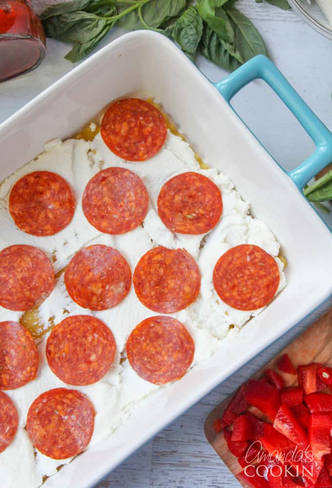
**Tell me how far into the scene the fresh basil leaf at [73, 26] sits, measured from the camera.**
45.9 centimetres

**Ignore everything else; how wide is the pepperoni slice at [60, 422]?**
3.8 centimetres

